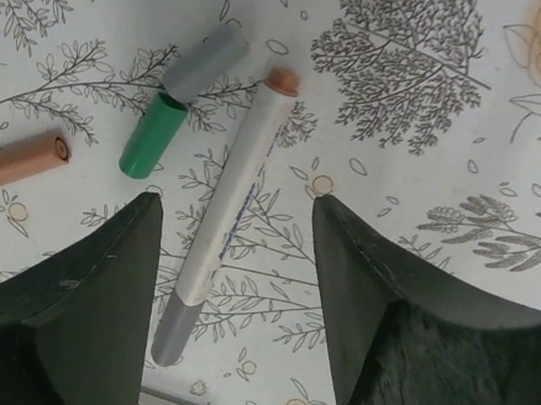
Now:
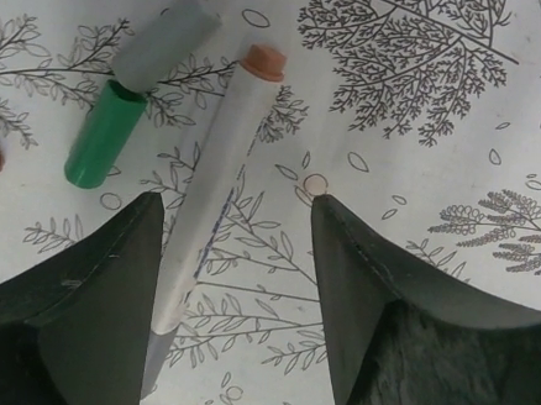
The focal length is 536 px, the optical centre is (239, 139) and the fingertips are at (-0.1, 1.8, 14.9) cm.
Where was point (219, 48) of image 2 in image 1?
[247, 70]
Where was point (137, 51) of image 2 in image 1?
[183, 69]
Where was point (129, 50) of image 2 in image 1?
[176, 68]
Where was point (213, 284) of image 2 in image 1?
[234, 267]
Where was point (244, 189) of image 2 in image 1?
[263, 186]
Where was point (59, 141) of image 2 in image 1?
[116, 140]
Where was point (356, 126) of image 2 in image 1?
[356, 137]
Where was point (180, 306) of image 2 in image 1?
[207, 284]
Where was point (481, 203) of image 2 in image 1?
[461, 205]
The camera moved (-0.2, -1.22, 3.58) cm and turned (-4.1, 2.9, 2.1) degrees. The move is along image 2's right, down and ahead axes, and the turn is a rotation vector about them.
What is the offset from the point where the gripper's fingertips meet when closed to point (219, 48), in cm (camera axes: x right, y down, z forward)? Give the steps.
Match in image 1: (247, 70)
Lens distortion: small
With the camera's turn undone = (247, 70) rotated by (4.1, -2.9, -2.1) degrees = (217, 31)
Parallax in y = 31 - 48 = -17 px
Pixels from centre = 31 - 139 = -108 px
Depth = (focal length × move down - pixels from centre × move ahead) / parallax = (536 × (-1.22) - (-108) × 3.58) / (-17) = (-653.92 - (-386.64)) / (-17) = -267.28 / (-17) = 15.7 cm
Right of the camera = (x - centre x) × depth / focal length = (219 - 239) × 15.7 / 536 = -0.6 cm
Down from the camera = (y - centre y) × depth / focal length = (48 - 139) × 15.7 / 536 = -2.7 cm
Offset = (right, down, depth) - fingertips = (-0.6, -2.7, 15.7) - (-0.1, 1.8, 14.9) = (-0.5, -4.5, 0.8) cm
Between the fingers? no
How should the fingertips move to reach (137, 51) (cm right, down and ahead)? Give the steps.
Match in image 1: (183, 69)
Lens distortion: small
With the camera's turn undone = (183, 69) rotated by (4.1, -2.9, -2.1) degrees = (151, 32)
Parallax in y = 32 - 51 = -19 px
Pixels from centre = 32 - 139 = -107 px
Depth = (focal length × move down - pixels from centre × move ahead) / parallax = (536 × (-1.22) - (-107) × 3.58) / (-19) = (-653.92 - (-383.06)) / (-19) = -270.86 / (-19) = 14.3 cm
Right of the camera = (x - centre x) × depth / focal length = (137 - 239) × 14.3 / 536 = -2.7 cm
Down from the camera = (y - centre y) × depth / focal length = (51 - 139) × 14.3 / 536 = -2.3 cm
Offset = (right, down, depth) - fingertips = (-2.7, -2.3, 14.3) - (-0.1, 1.8, 14.9) = (-2.6, -4.1, -0.6) cm
Between the fingers? no
